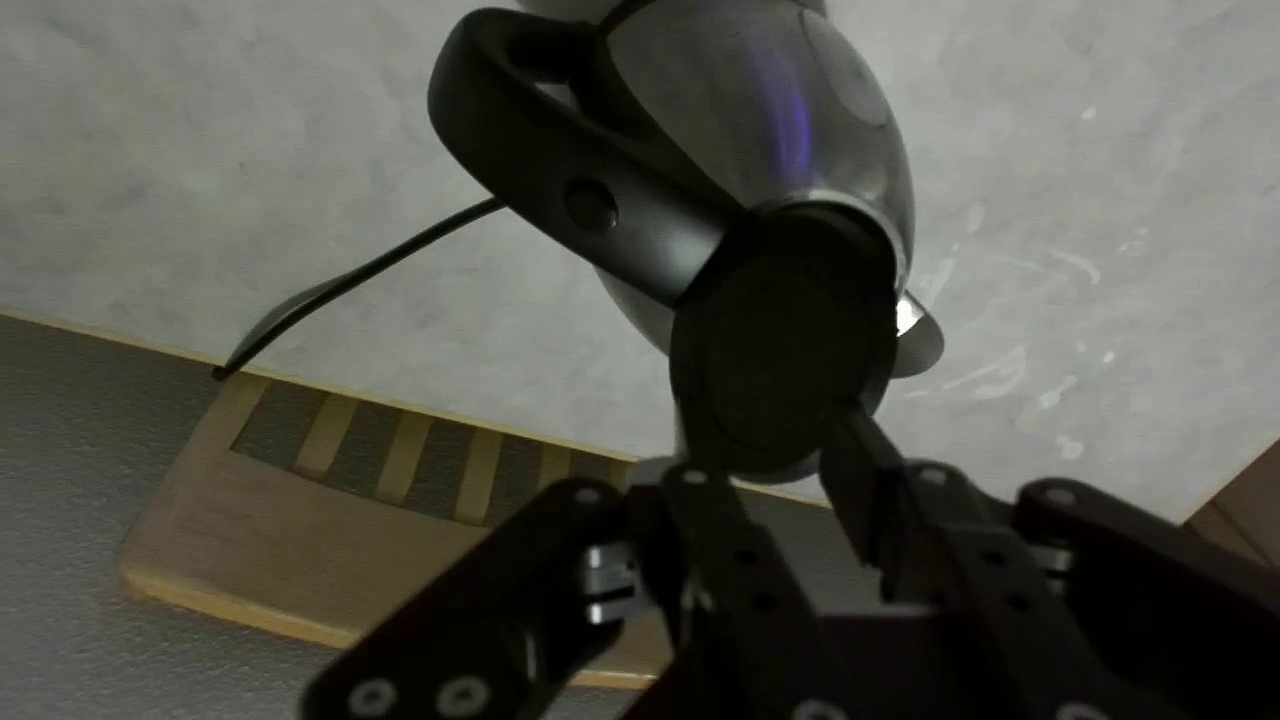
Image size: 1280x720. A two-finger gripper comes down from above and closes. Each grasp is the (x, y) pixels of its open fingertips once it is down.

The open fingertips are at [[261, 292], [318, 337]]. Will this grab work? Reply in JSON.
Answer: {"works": true}

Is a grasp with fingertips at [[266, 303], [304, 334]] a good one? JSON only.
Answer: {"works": true}

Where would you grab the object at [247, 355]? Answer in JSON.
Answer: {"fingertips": [[271, 303], [304, 331]]}

